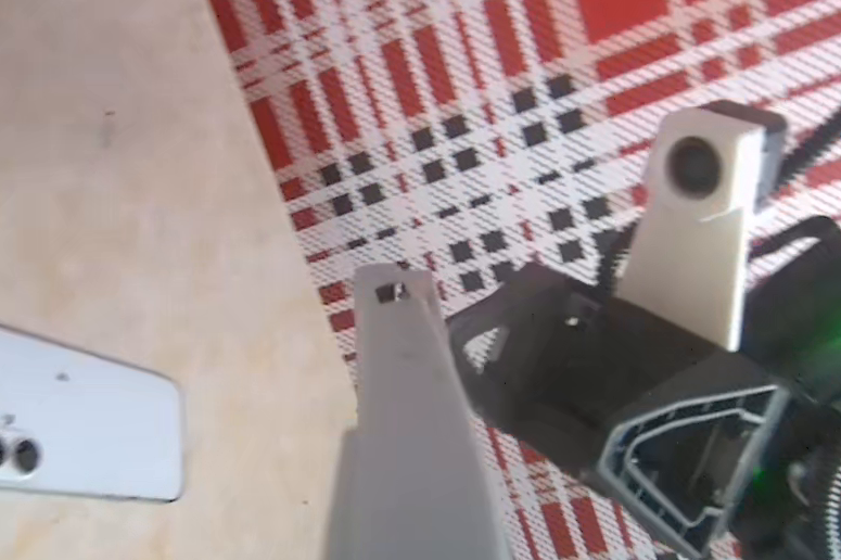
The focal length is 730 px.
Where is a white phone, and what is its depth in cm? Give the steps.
Position in the image: (67, 421)
Opposite edges: (65, 494), (79, 351)
Size in pixels = √((79 - 65)² + (494 - 351)²) = 144 px
True size ≈ 7.0 cm
Depth = focal length · true size / size in pixels = 730 · 7.0 / 144 = 35.5 cm
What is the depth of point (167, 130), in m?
0.534
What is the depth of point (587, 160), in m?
0.668
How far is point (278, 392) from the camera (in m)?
0.582
